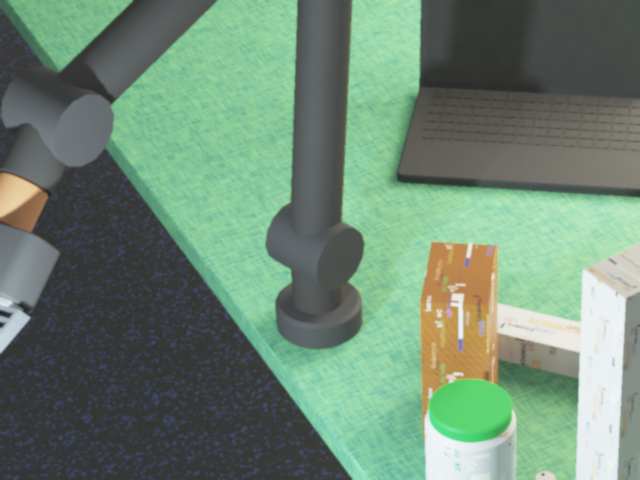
the laptop seen at (x=527, y=96) depth:
8.4 feet.
the jar seen at (x=470, y=432) depth:
6.3 feet.
the spot at pixel (x=169, y=76) depth:
8.8 feet.
